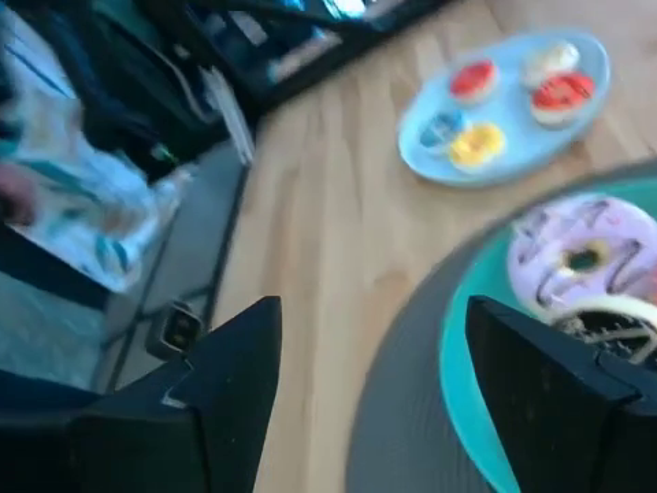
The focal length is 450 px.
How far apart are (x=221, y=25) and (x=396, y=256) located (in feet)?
1.618

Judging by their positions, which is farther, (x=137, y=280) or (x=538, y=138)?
(x=137, y=280)

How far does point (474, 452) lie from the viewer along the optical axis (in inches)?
8.81

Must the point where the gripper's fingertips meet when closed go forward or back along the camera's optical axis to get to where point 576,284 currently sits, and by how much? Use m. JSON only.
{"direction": "forward", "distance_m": 0.126}

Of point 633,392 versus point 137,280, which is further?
point 137,280

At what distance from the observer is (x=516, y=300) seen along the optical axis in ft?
0.909

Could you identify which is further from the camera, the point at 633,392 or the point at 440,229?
the point at 440,229

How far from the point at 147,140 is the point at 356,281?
584mm

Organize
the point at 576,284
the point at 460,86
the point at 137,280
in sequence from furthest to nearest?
1. the point at 137,280
2. the point at 460,86
3. the point at 576,284

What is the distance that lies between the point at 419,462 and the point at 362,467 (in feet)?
0.132

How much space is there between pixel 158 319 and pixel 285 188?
22.1 cm

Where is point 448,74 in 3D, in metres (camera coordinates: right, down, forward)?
(0.127, -0.181, 0.466)

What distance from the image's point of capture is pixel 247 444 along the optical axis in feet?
0.253

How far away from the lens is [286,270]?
1.500ft

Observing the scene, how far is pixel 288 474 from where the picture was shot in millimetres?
313

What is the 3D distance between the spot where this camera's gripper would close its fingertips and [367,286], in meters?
0.269

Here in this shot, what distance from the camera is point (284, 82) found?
2.400ft

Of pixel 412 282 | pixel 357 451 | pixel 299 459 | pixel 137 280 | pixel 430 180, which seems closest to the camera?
pixel 357 451

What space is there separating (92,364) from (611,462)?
2.746m

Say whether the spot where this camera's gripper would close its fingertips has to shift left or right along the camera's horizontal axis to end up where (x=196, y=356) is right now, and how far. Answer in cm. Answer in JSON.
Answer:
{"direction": "left", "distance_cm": 3.6}

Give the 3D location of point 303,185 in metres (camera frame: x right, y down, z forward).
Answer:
(-0.030, -0.073, 0.538)

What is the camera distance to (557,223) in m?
0.256

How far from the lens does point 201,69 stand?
68.4cm

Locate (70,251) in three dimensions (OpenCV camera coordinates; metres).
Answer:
(-1.491, 0.028, 2.619)

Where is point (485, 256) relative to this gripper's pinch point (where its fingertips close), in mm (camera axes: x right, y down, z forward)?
(88, -12, 180)

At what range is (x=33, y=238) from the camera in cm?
245.8

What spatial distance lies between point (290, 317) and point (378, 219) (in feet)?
0.398
